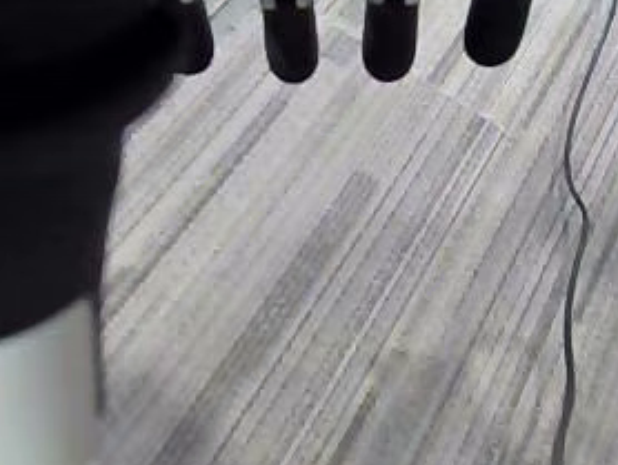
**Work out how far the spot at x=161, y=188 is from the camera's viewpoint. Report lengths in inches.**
The depth is 23.9 in.

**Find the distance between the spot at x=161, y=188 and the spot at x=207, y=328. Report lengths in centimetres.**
13.1 cm

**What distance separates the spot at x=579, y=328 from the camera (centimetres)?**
Estimated at 59.5 cm.

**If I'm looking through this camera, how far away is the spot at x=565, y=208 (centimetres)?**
It's roughly 64.8 cm from the lens.

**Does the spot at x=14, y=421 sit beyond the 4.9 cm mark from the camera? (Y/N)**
Y

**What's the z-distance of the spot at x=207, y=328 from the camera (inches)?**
That's 22.1 in.

